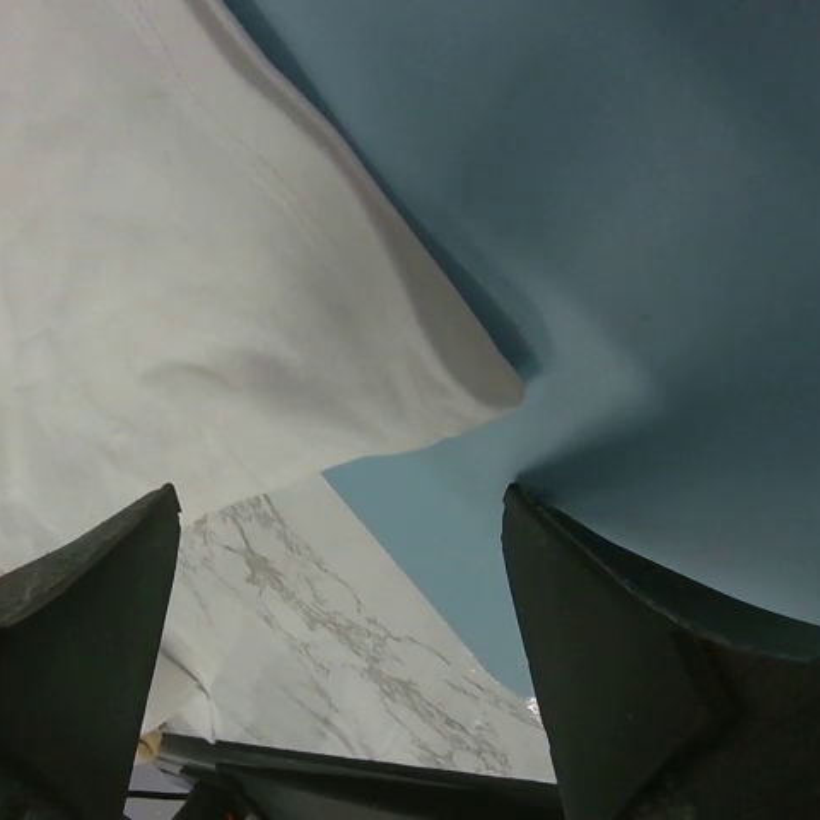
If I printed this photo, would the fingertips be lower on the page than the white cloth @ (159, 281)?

Yes.

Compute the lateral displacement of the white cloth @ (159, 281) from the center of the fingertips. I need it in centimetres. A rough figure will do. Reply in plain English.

Measured sideways from the fingers, the position of the white cloth @ (159, 281) is 5 cm left.

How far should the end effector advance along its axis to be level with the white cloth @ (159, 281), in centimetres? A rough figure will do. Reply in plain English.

Looking down the gripper's axis, the fingertips are behind the white cloth @ (159, 281) by 7 cm.

